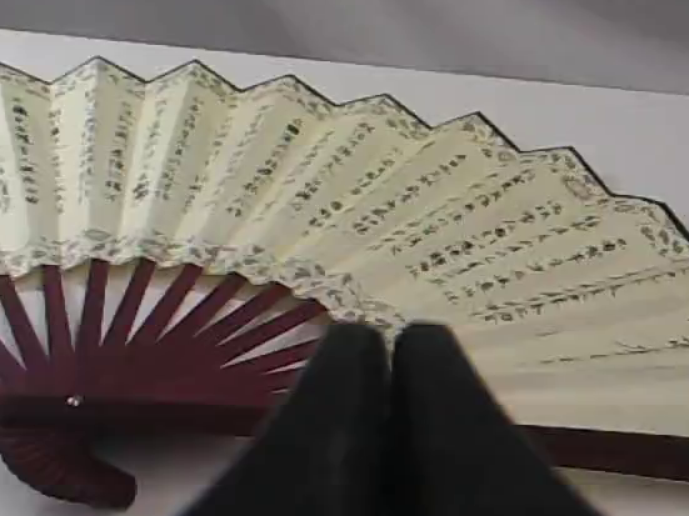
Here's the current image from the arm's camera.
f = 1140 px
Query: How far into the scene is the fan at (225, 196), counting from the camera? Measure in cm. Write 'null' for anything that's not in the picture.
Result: around 53.1 centimeters
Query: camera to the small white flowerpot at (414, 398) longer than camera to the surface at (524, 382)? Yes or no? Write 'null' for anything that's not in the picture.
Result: null
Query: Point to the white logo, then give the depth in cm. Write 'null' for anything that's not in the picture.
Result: null
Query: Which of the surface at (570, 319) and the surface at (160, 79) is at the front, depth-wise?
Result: the surface at (570, 319)
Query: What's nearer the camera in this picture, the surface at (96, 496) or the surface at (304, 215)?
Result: the surface at (96, 496)
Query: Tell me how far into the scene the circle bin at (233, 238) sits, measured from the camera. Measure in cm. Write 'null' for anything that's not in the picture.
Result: null
